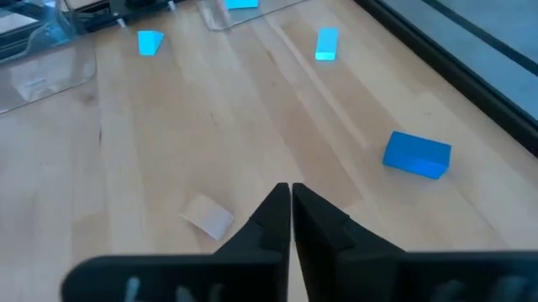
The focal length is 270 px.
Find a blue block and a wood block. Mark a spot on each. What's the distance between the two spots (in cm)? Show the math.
Blue block: pixel (416, 155), depth ≈ 29.5 cm
Wood block: pixel (208, 215), depth ≈ 29.6 cm
Gap across the image ≈ 23.5 cm
Depth gap = 29.6 − 29.5 = 0.1 cm
Distance = √(gap across the image² + depth gap²) = √(23.5² + 0.1²) = 23.5 cm
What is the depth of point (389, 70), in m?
0.402
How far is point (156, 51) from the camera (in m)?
0.497
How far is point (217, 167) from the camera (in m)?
0.354
